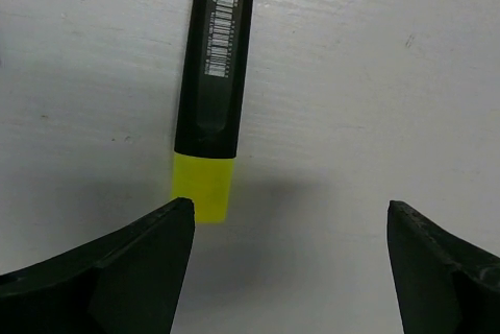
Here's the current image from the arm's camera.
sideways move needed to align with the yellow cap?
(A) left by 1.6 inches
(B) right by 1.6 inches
A
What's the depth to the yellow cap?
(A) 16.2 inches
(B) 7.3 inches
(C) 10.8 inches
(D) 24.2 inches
B
